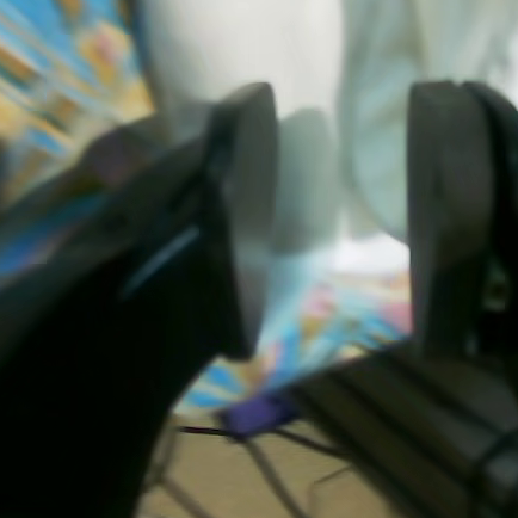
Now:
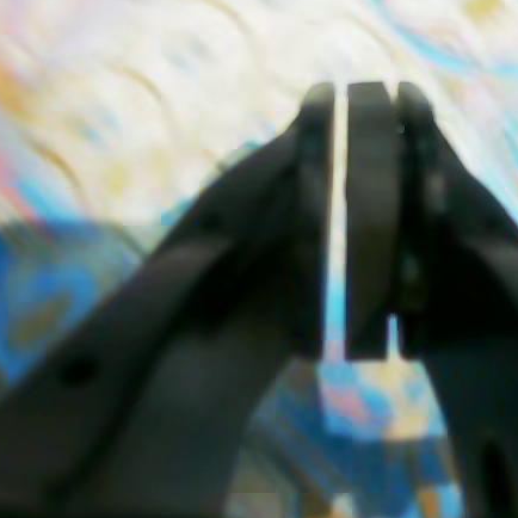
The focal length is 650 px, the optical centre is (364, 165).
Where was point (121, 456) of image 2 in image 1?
on the gripper
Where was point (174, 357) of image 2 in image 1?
on the gripper
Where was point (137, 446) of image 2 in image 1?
on the gripper
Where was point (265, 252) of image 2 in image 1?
on the gripper
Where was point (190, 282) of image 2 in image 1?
on the gripper
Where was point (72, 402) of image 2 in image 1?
on the gripper
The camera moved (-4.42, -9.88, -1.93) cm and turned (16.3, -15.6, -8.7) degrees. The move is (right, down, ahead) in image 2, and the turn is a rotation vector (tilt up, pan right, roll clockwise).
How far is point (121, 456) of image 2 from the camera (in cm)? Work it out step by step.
Match in image 1: it moves with the camera, so can't triangulate
Estimated depth ~ 5.7 cm
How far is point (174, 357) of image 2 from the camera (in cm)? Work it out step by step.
Match in image 1: it moves with the camera, so can't triangulate
Estimated depth ~ 6.8 cm
